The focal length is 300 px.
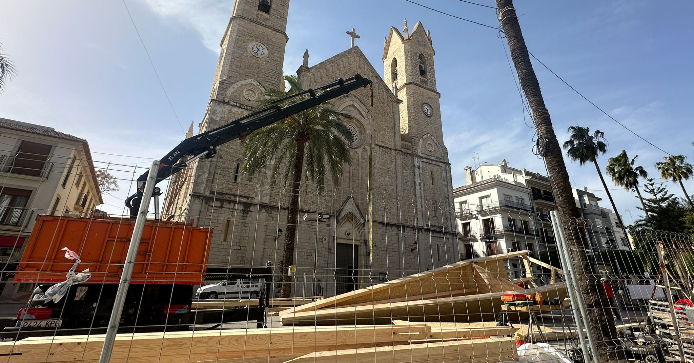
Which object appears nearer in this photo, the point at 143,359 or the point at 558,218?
the point at 143,359

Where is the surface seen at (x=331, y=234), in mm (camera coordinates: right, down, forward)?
(-897, 3104, 17703)

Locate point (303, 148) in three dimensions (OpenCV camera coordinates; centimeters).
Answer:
(-197, -148, 1363)

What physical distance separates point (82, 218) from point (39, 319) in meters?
2.30

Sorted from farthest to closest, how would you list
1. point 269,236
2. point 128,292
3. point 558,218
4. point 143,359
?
point 269,236
point 128,292
point 558,218
point 143,359

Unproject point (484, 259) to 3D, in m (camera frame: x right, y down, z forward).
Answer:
(3.70, 2.08, 8.20)

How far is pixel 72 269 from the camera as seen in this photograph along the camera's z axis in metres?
3.43

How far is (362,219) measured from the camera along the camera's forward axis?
1906 centimetres

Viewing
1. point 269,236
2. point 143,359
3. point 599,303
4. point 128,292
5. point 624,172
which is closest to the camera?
point 143,359

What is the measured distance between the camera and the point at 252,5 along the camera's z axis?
20.1 meters

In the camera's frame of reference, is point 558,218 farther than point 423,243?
No

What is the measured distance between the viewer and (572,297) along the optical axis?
3.69m

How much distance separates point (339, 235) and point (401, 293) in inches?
448

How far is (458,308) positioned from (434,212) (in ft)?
53.5

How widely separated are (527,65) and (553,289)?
626 cm

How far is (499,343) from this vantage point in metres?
4.15

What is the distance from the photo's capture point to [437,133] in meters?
25.5

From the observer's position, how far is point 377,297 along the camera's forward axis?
685 centimetres

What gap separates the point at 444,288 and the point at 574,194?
135 ft

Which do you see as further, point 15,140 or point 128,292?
point 15,140

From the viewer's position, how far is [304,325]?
6.40m

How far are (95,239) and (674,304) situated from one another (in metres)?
11.4

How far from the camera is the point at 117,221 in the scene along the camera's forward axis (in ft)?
20.7
